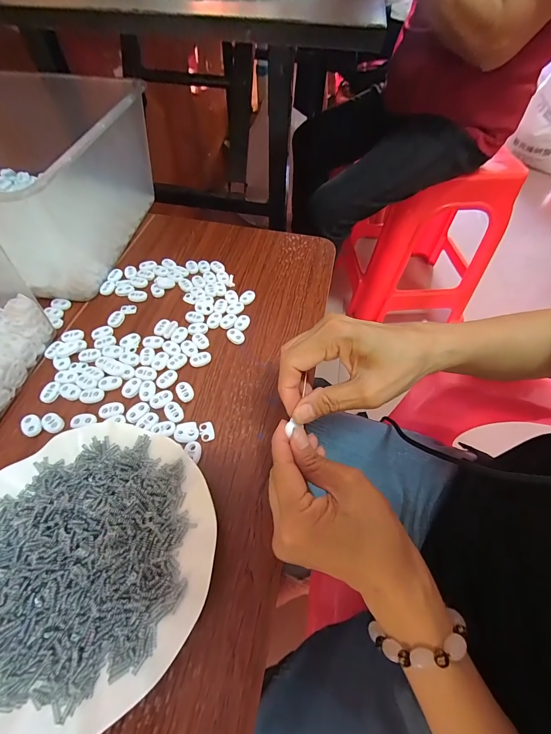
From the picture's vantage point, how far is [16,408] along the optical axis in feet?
1.010

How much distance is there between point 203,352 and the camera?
1.111 ft

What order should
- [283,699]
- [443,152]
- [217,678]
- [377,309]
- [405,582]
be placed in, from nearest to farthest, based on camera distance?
[405,582], [217,678], [283,699], [443,152], [377,309]

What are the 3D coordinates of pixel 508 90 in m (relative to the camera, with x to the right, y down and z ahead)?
(0.431, -0.511, 0.578)

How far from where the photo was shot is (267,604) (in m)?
0.225

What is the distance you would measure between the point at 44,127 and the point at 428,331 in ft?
2.017

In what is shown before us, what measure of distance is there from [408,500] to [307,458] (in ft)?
0.715

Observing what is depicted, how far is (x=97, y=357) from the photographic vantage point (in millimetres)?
335

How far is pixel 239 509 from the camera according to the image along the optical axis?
257 millimetres

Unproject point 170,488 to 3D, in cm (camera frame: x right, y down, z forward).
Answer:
(-8.3, 9.7, 24.9)

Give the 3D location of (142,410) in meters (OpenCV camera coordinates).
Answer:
(-0.128, 0.042, 0.301)

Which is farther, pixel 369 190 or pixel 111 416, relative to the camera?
pixel 369 190

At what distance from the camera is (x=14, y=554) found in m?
0.222

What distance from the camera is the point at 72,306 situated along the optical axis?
37.9 cm

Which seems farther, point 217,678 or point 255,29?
point 255,29

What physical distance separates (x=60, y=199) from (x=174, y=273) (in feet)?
0.611

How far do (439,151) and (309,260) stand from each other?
17.65 inches

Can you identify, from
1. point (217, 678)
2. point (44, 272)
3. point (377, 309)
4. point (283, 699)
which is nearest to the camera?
point (217, 678)

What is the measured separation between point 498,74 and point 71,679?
93.0cm

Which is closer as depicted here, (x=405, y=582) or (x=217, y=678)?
(x=405, y=582)

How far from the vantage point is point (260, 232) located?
46.4 cm

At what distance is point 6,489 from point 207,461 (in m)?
0.155

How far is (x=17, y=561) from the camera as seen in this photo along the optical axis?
0.721 feet
